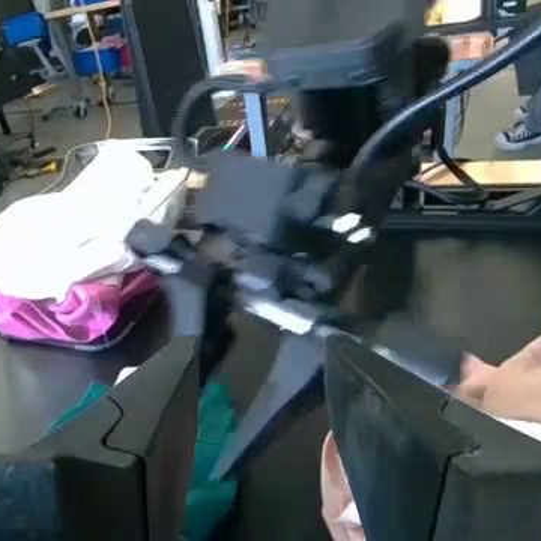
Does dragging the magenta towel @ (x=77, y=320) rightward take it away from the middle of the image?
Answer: no
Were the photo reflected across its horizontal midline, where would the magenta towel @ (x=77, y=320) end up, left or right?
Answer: left
